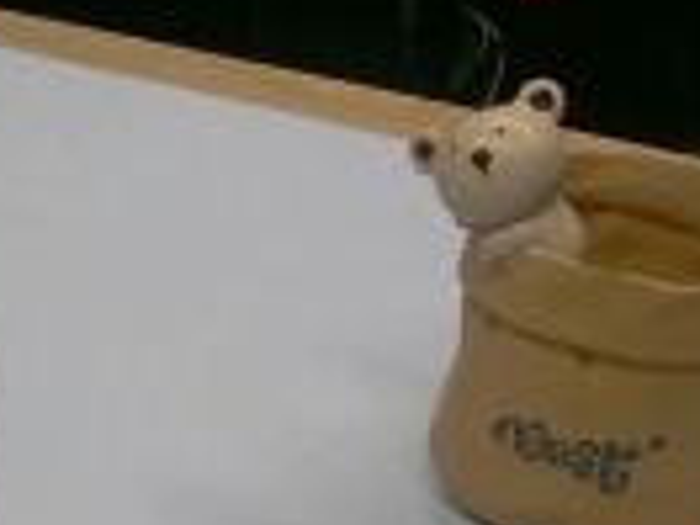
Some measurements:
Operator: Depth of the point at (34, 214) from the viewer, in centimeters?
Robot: about 44.2 centimeters
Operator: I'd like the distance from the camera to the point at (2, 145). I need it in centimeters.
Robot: about 50.2 centimeters
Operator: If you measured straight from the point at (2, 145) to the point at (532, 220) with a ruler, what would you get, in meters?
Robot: about 0.324 meters
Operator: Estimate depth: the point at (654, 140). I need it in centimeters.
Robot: about 174.8 centimeters
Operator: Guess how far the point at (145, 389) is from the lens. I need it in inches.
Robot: about 13.2 inches
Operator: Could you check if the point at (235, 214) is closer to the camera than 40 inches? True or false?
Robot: true
